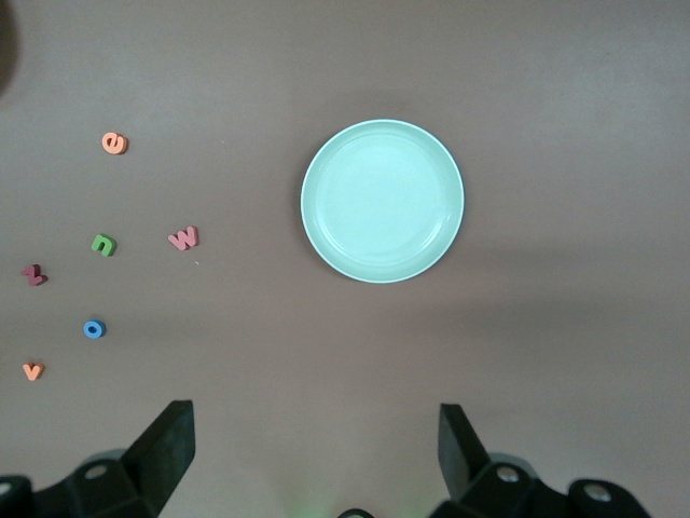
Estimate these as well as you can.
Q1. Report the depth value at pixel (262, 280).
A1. 55.4 cm

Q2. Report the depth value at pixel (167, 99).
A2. 50.0 cm

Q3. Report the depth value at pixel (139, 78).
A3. 49.4 cm

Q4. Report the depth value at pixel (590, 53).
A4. 49.0 cm

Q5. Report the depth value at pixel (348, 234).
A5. 53.5 cm

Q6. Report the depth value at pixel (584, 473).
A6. 62.0 cm

